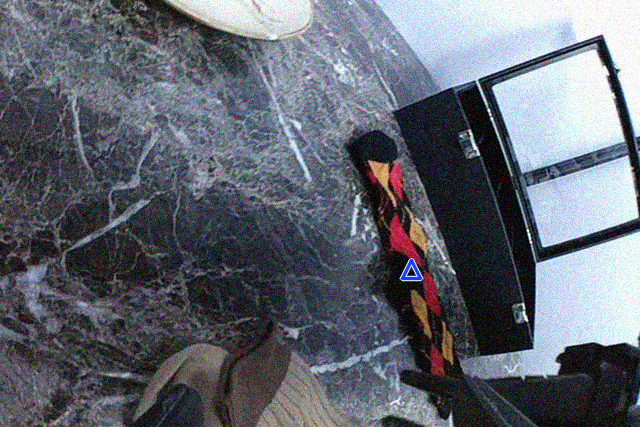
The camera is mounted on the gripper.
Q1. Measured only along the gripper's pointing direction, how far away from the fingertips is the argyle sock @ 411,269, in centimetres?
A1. Approx. 18.4 cm.

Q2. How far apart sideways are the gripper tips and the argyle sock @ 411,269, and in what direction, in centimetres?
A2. 7.0 cm to the right, more or less.

